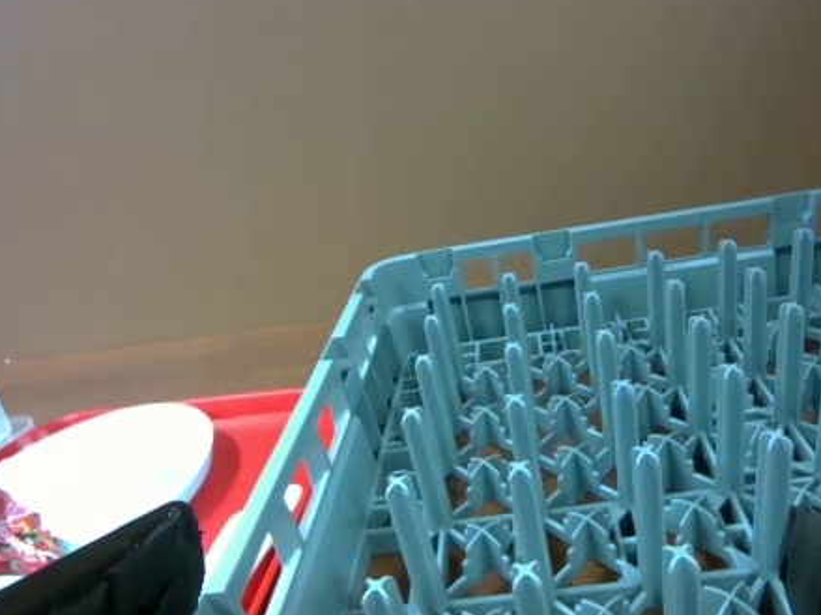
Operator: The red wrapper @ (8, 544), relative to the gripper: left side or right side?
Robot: left
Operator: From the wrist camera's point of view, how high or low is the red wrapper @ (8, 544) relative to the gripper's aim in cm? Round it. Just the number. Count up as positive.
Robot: -20
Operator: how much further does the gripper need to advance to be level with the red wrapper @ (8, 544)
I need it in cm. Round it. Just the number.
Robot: 19
